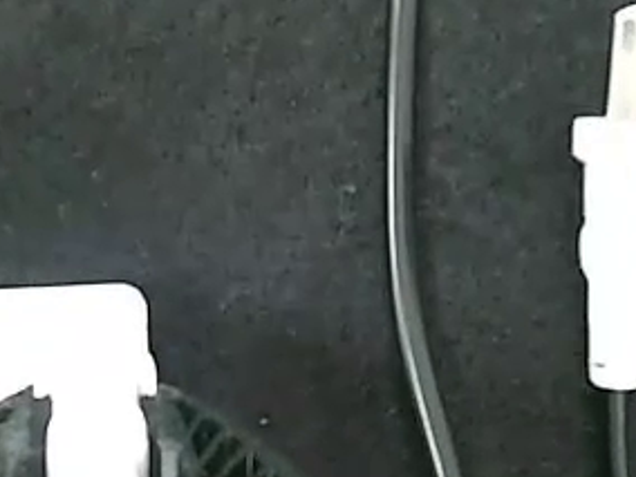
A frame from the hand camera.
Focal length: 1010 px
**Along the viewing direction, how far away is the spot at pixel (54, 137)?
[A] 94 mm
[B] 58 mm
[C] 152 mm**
[C]

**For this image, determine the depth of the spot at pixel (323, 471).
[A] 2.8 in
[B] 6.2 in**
[B]

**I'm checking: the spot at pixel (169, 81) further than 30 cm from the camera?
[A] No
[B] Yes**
[A]

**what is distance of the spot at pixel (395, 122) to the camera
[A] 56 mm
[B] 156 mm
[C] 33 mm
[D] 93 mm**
[B]

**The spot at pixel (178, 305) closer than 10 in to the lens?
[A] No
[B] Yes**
[B]

